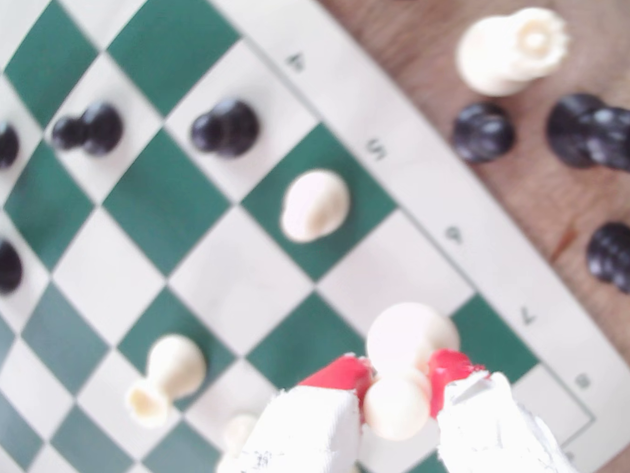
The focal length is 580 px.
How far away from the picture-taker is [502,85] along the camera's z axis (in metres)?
0.15

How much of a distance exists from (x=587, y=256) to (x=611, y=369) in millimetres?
45

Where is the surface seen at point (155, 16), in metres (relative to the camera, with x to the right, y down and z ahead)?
(-0.055, -0.074, 0.170)

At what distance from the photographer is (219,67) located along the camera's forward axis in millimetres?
172

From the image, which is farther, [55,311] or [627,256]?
[55,311]

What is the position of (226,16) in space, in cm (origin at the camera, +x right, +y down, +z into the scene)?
(-3.0, -7.0, 16.8)

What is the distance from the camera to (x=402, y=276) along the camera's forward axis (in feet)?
0.59

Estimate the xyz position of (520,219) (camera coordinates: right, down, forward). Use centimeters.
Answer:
(6.5, -0.6, 17.3)

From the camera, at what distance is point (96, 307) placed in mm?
199

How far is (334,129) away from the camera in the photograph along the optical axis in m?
0.17

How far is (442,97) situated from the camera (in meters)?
0.17

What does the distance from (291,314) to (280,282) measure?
1.2cm

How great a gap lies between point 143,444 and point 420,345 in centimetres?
15.2

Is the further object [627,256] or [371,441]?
[371,441]

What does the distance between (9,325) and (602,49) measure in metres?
0.25

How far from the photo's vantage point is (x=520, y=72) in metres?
0.12

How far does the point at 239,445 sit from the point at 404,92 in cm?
13.4

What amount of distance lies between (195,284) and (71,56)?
0.10 meters

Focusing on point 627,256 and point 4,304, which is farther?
point 4,304

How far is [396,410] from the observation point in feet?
0.32

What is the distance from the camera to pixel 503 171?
170 millimetres
